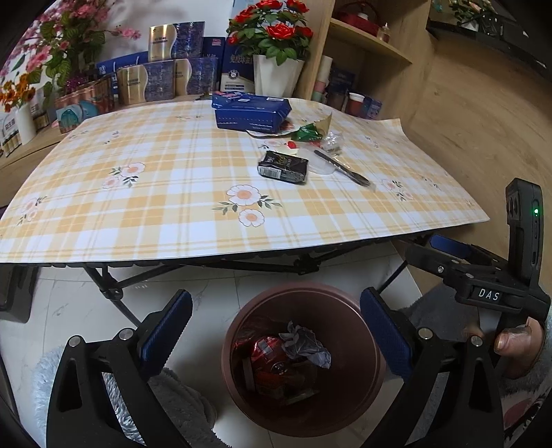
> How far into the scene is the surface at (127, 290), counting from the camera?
584 mm
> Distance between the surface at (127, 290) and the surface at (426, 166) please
1047 mm
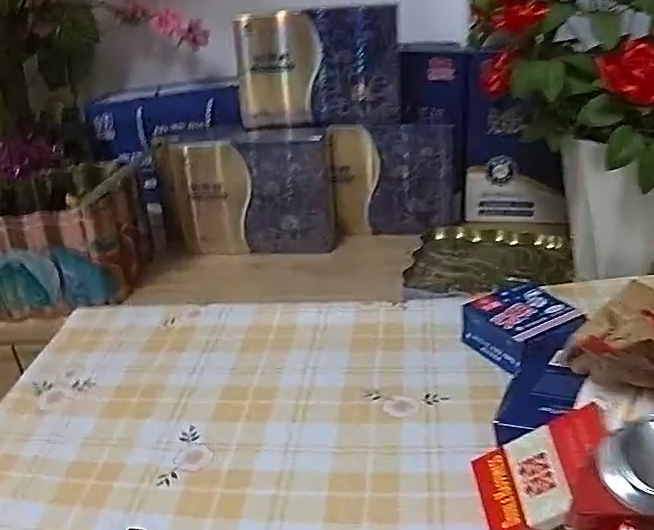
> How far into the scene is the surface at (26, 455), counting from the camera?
456 mm
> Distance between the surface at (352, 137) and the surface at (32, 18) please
546 mm
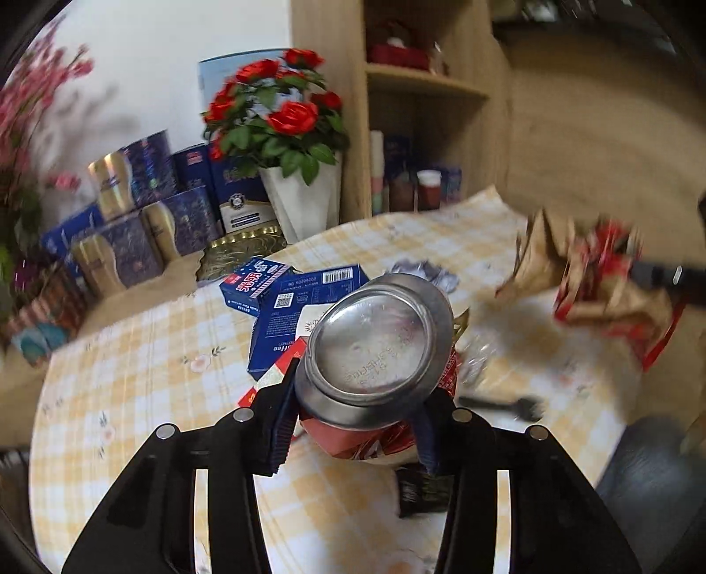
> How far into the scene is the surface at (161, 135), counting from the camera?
413 mm
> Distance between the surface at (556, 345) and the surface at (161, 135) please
816 mm
